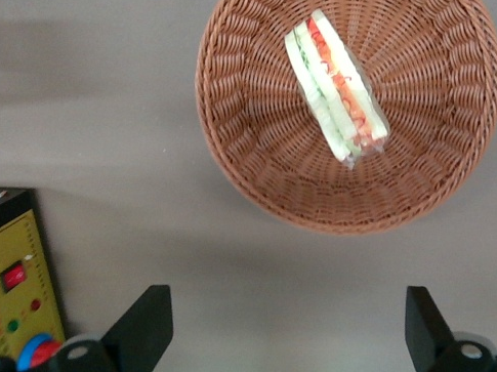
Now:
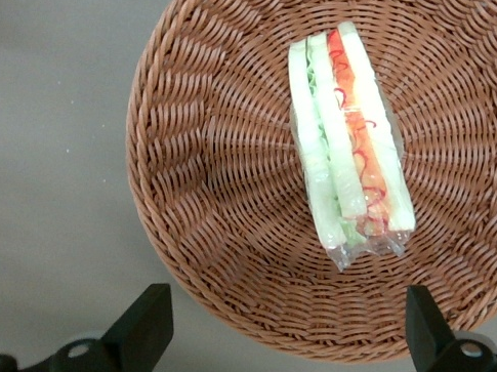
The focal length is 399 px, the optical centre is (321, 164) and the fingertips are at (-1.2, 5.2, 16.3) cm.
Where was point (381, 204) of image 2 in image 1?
[363, 126]
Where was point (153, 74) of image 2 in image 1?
[208, 60]
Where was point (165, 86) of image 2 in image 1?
[216, 66]
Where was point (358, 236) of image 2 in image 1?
[356, 148]
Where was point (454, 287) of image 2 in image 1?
[442, 163]
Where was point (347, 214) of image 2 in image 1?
[346, 137]
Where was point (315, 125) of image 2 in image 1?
[314, 89]
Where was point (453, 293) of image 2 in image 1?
[442, 168]
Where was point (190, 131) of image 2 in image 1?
[235, 95]
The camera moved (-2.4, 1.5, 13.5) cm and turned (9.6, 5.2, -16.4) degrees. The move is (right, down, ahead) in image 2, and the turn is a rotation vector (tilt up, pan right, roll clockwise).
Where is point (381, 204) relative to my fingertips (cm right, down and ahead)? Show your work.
Same point in image 1: (363, 126)
Lens distortion: small
Corrected for the turn = (363, 126) rotated by (-9.6, -5.2, 16.4) degrees = (326, 200)
Parallax in x = 326 - 381 = -55 px
Pixels from centre = 326 - 321 = 5 px
Depth = (focal length * move right - pixels from centre * move ahead) / parallax = (399 * (-2.4) - 5 * 13.5) / (-55) = (-957.6 - 67.5) / (-55) = -1025.1 / (-55) = 18.6 cm
Right of the camera = (x - centre x) * depth / focal length = (381 - 321) * 18.6 / 399 = 2.8 cm
Down from the camera = (y - centre y) * depth / focal length = (204 - 164) * 18.6 / 399 = 1.9 cm
From the fingertips = (right, down, depth) - fingertips = (2.8, 1.9, 18.6) - (-1.2, 5.2, 16.3) = (4.0, -3.3, 2.3) cm
Is that point where the fingertips would close? no
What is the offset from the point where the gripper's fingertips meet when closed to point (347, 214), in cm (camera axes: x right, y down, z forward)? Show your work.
Same point in image 1: (346, 137)
Lens distortion: small
Corrected for the turn = (346, 137) rotated by (-9.6, -5.2, 16.4) degrees = (307, 206)
Parallax in x = 307 - 347 = -40 px
Pixels from centre = 307 - 321 = -14 px
Depth = (focal length * move right - pixels from centre * move ahead) / parallax = (399 * (-2.4) - (-14) * 13.5) / (-40) = (-957.6 - (-189)) / (-40) = -768.6 / (-40) = 19.2 cm
Right of the camera = (x - centre x) * depth / focal length = (347 - 321) * 19.2 / 399 = 1.3 cm
Down from the camera = (y - centre y) * depth / focal length = (214 - 164) * 19.2 / 399 = 2.4 cm
From the fingertips = (right, down, depth) - fingertips = (1.3, 2.4, 19.2) - (-1.2, 5.2, 16.3) = (2.5, -2.8, 2.9) cm
Is that point where the fingertips would close? no
